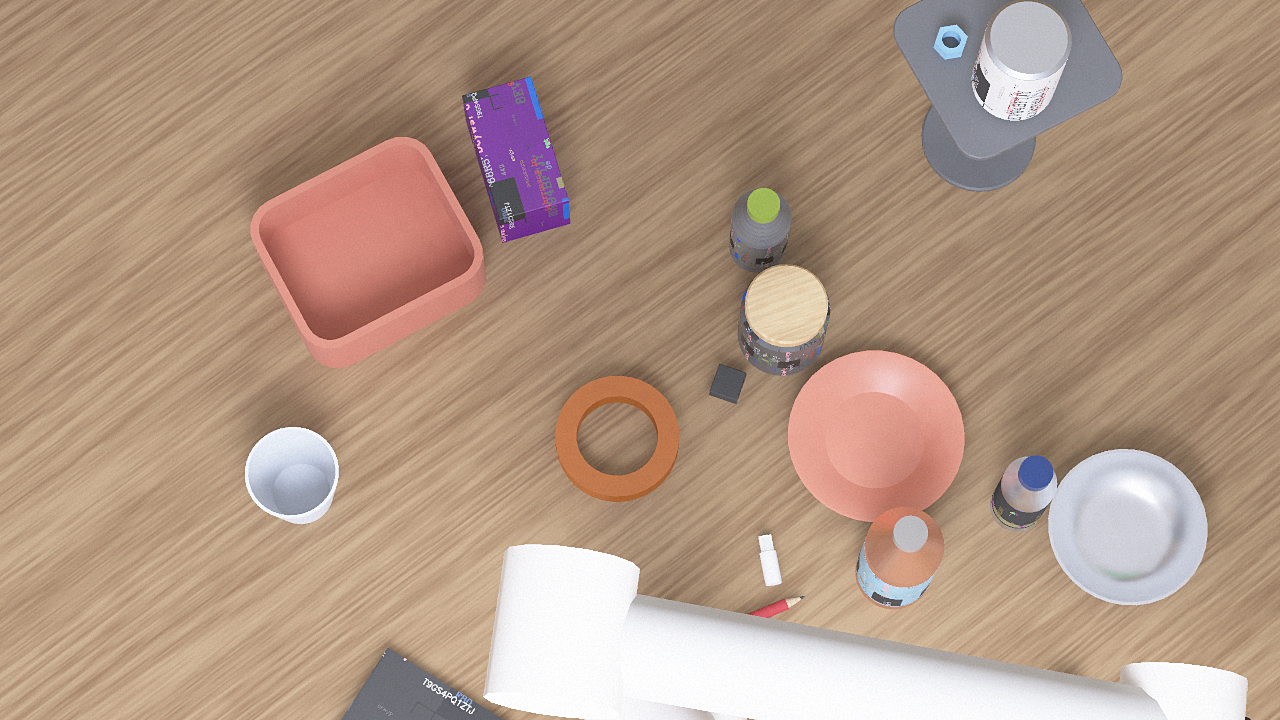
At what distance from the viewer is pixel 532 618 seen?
2.026 m

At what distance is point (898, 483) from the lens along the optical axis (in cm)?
276.4

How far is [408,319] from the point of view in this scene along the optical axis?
2758mm

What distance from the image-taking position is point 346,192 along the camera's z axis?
9.279ft

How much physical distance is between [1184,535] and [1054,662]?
169 millimetres

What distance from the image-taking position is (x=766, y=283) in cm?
270.5

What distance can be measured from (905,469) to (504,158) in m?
0.474

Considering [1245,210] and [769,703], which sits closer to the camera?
[769,703]

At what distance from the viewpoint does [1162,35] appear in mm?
2886

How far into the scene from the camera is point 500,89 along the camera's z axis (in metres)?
2.790

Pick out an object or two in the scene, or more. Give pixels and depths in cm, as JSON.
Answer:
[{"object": "can", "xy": [1021, 59], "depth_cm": 251.6}, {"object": "nut", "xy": [955, 34], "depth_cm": 263.0}]

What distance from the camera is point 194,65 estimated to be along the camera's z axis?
113.13 inches

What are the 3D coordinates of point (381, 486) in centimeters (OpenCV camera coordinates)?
(-24.1, 11.8, 276.6)

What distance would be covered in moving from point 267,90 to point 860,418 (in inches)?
25.78

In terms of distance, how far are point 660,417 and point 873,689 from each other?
0.697 metres

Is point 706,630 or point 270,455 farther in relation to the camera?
point 270,455

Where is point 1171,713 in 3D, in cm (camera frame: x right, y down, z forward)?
(39.1, 26.0, 218.2)
